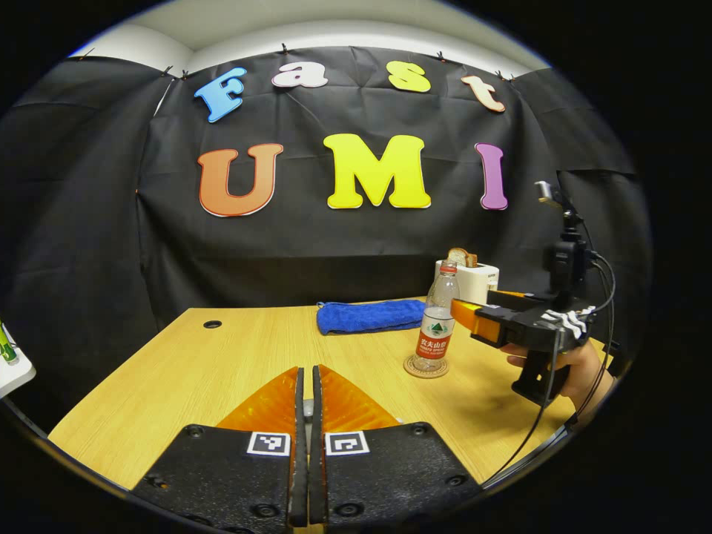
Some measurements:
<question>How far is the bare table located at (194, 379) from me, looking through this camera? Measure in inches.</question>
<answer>about 11.7 in</answer>
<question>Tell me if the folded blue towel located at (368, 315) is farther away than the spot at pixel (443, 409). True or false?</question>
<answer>true</answer>
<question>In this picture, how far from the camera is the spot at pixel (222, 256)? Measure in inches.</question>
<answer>about 25.9 in</answer>
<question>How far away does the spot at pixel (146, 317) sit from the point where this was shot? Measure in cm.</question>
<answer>about 58.1 cm</answer>
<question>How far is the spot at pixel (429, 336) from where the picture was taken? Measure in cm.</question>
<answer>about 36.2 cm</answer>
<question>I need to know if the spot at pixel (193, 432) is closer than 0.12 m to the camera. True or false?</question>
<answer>true</answer>
